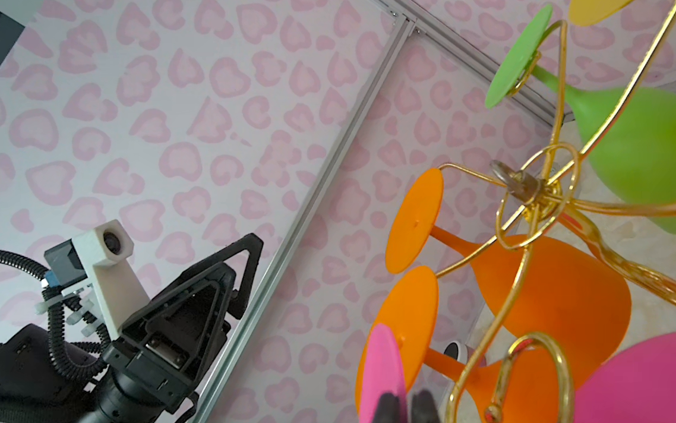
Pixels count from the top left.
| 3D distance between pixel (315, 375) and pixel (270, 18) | 66.4 centimeters |
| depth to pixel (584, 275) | 25.4 centimeters |
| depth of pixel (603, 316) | 25.1 centimeters |
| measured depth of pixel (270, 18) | 78.7 centimeters |
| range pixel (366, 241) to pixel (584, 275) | 58.3 centimeters |
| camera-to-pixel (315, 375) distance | 82.8 centimeters |
